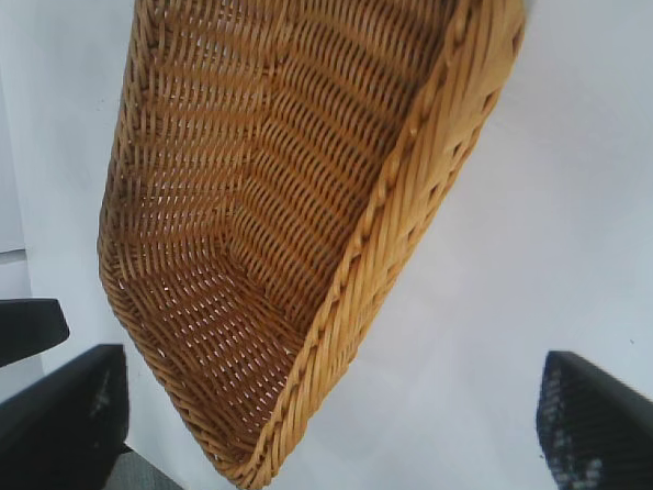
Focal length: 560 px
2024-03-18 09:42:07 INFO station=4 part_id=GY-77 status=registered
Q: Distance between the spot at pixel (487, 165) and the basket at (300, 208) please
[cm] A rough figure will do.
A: 12
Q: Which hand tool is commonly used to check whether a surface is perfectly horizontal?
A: A spirit level
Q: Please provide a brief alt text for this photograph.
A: Empty brown woven basket on a pale surface
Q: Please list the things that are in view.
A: In view are a brown woven basket, a pale surface, a dark pointed object at the left edge, and dark, blurred shapes at the lower left and lower right.
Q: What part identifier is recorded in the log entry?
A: The part identifier recorded in the log entry is GY-77.
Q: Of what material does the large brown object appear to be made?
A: It appears to be made of woven wicker or a similar cane-like material.
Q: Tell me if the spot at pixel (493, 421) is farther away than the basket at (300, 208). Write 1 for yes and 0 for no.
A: 0
